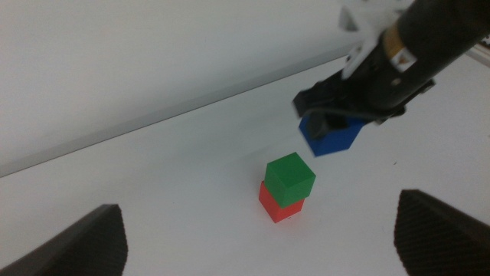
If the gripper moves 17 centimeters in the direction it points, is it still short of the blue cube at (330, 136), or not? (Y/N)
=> Y
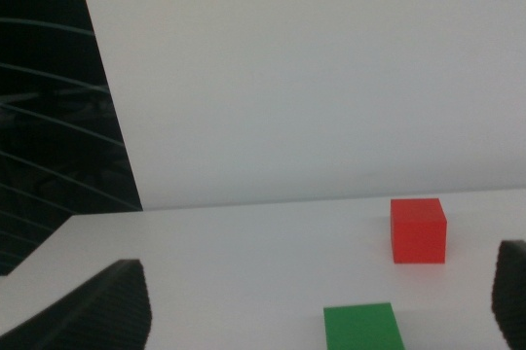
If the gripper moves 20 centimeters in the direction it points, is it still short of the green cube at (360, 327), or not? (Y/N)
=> N
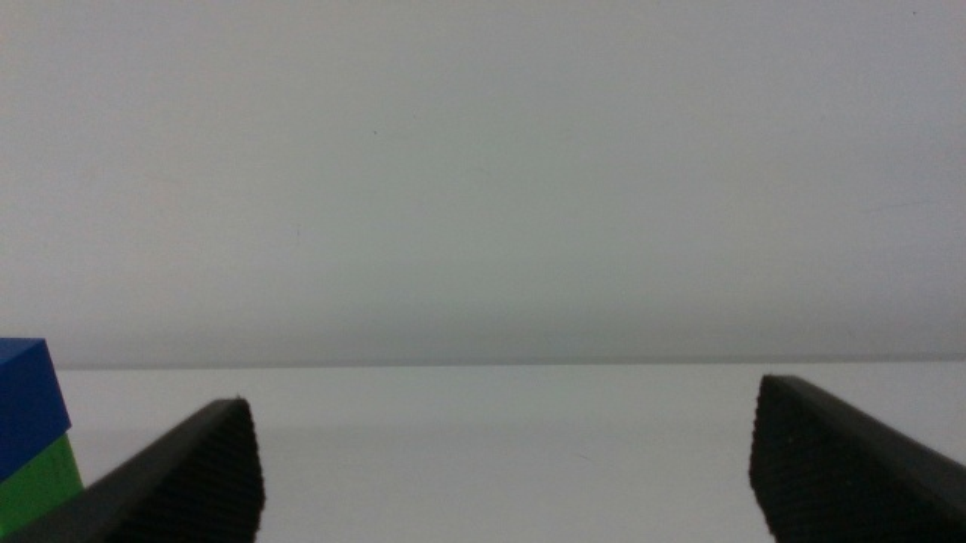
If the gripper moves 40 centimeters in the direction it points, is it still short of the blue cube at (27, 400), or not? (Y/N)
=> N
